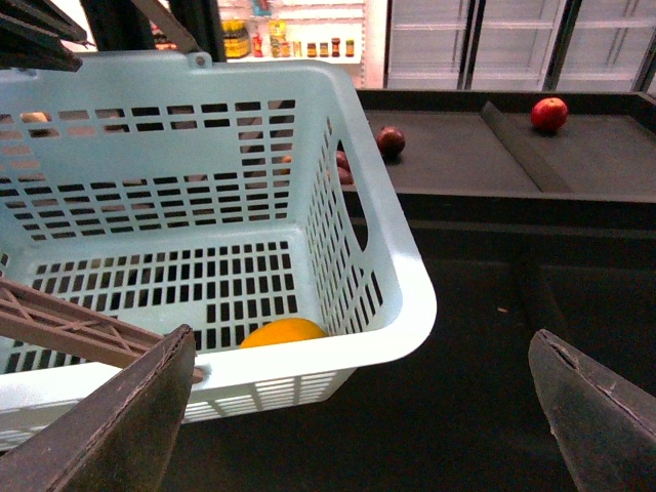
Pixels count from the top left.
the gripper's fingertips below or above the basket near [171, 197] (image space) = below
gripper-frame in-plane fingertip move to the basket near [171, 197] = left 176 mm, then down 98 mm
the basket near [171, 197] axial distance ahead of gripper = 329 mm
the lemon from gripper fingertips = 254 mm
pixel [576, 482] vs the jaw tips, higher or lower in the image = lower
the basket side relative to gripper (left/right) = left
